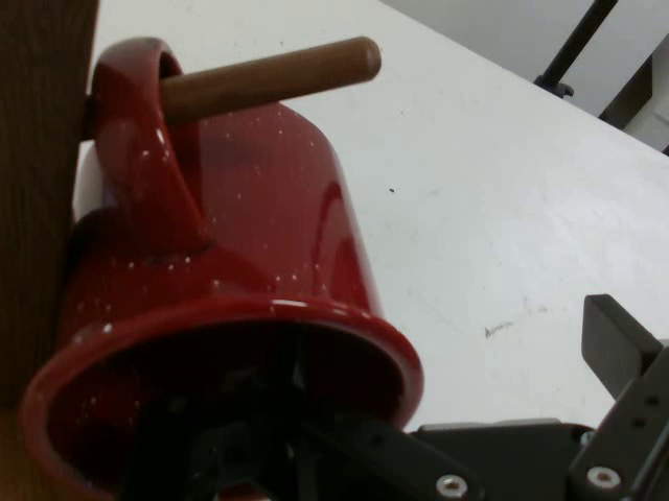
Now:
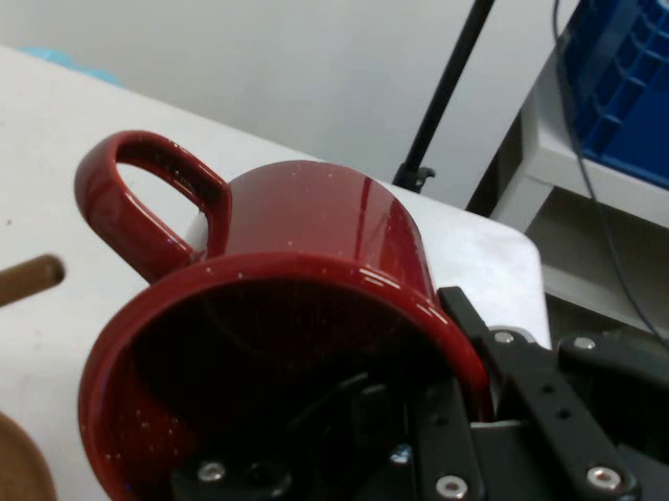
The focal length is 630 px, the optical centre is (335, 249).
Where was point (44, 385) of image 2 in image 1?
hidden
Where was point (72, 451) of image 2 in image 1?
hidden
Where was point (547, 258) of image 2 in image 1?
hidden
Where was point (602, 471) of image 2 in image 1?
on the gripper
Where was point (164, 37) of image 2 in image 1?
out of view
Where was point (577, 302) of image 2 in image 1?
out of view
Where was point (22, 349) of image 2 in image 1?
hidden
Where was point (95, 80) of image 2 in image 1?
out of view
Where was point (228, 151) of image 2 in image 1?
[378, 27]
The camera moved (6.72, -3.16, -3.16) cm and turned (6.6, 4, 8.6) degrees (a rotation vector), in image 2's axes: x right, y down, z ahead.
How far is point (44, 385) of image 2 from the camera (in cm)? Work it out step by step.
Match in image 1: hidden, so can't triangulate
Depth ≈ 33.4 cm
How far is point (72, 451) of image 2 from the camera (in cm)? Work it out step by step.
Match in image 1: hidden, so can't triangulate
Depth ≈ 31.2 cm
